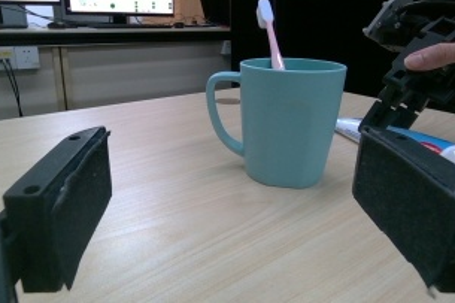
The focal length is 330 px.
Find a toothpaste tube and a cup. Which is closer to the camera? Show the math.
Toothpaste tube: at (451, 150), depth ≈ 27.3 cm
Cup: at (291, 97), depth ≈ 24.2 cm
Comparison: 24.2 < 27.3
Answer: cup
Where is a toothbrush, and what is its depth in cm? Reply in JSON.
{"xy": [264, 9], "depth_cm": 32.7}
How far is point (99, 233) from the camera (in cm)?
21.6
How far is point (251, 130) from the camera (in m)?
0.27
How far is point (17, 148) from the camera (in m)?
0.35
